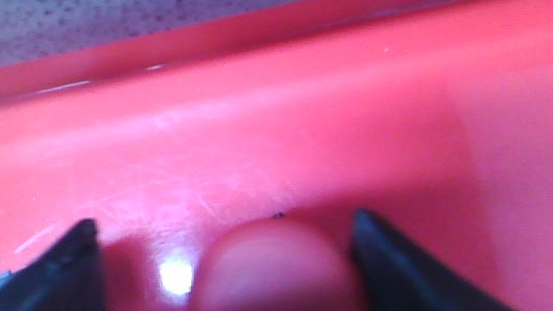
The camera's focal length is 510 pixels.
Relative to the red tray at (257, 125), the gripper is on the left.
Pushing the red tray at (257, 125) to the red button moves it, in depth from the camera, closer
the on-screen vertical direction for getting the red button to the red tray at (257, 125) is up
